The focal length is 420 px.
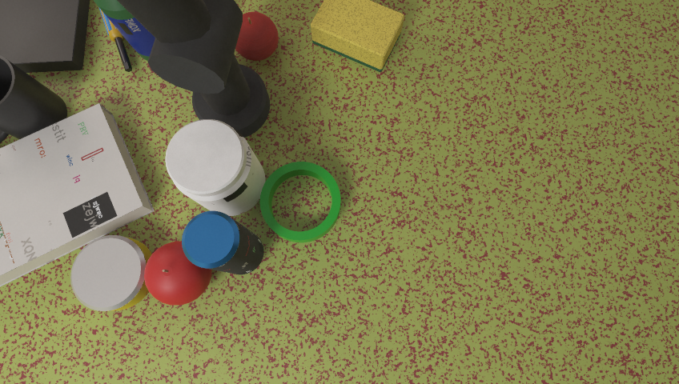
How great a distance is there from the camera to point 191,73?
0.394 m

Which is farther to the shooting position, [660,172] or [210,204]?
[660,172]

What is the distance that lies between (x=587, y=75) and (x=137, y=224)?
0.619 meters

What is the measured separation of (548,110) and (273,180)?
0.371 meters

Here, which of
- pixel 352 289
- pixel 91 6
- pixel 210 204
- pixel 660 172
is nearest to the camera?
pixel 210 204

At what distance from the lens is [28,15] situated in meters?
0.564

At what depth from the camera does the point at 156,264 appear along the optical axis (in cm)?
44.6

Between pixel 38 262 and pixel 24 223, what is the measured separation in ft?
0.157

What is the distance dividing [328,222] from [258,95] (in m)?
0.182

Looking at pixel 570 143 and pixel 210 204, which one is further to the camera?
pixel 570 143

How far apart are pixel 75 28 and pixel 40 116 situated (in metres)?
0.136

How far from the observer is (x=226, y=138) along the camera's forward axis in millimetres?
428

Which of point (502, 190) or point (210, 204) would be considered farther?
point (502, 190)

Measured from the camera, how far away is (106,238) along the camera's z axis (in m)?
0.481

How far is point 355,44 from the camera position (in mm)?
534

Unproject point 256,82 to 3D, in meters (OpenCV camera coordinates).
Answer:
(-0.104, -0.137, 0.527)

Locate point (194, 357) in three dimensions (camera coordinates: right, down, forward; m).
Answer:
(-0.167, 0.190, 0.483)

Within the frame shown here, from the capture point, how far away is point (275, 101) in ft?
1.834

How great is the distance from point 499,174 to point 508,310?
16.8cm

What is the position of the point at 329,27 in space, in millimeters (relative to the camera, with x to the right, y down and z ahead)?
(-13, -211, 538)

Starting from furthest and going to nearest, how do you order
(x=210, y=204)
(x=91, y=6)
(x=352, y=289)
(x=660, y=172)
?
1. (x=91, y=6)
2. (x=660, y=172)
3. (x=352, y=289)
4. (x=210, y=204)

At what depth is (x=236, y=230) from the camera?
0.386m

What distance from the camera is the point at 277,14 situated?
59.0cm
